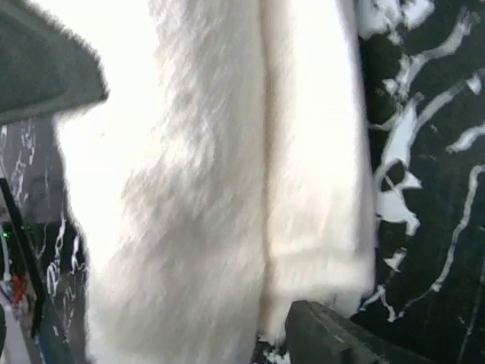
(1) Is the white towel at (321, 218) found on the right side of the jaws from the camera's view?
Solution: yes
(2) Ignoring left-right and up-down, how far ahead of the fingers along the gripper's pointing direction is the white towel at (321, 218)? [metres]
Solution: 0.014
